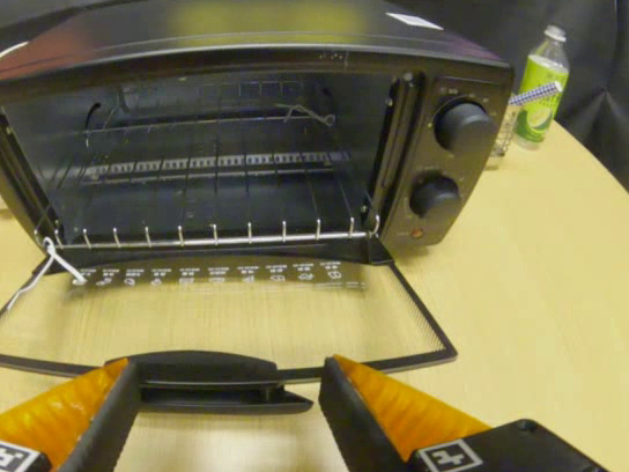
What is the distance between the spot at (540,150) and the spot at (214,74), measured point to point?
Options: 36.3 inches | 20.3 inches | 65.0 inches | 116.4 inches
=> 20.3 inches
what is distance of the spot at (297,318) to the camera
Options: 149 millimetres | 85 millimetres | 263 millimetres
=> 263 millimetres
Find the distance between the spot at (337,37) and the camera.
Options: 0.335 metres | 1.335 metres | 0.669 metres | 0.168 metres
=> 0.168 metres
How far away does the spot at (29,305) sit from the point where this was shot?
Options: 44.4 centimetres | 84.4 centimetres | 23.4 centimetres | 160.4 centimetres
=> 23.4 centimetres
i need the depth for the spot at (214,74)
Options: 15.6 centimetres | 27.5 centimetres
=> 15.6 centimetres
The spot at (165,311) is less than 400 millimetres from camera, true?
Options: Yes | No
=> Yes
